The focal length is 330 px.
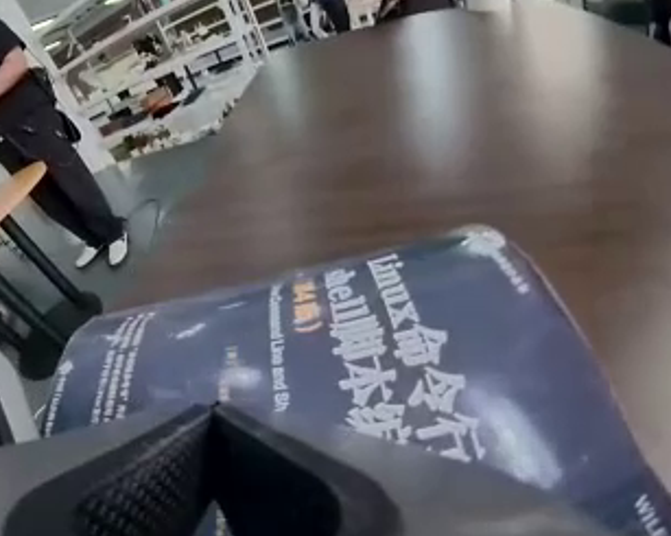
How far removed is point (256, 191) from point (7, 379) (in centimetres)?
27.7

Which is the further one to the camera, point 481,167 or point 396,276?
point 481,167

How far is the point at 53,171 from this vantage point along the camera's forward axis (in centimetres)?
116.5

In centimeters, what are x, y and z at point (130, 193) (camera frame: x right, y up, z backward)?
(-170.5, 63.8, -236.8)

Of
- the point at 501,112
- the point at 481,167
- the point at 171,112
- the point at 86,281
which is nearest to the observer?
the point at 481,167

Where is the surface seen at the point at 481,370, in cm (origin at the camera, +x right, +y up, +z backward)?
(6.2, -4.2, -14.0)

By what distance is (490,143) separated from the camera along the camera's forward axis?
0.311 meters

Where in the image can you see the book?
(451, 333)

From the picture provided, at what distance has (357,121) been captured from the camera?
399 mm

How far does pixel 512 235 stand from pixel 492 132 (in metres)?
0.147

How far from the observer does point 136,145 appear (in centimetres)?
311.2

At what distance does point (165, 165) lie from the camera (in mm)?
2670

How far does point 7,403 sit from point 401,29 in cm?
94.3

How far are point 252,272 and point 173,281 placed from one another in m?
0.073

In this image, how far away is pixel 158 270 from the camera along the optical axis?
0.887 feet

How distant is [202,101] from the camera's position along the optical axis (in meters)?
2.674

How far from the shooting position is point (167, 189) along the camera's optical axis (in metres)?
2.283

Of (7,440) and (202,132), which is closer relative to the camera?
(7,440)
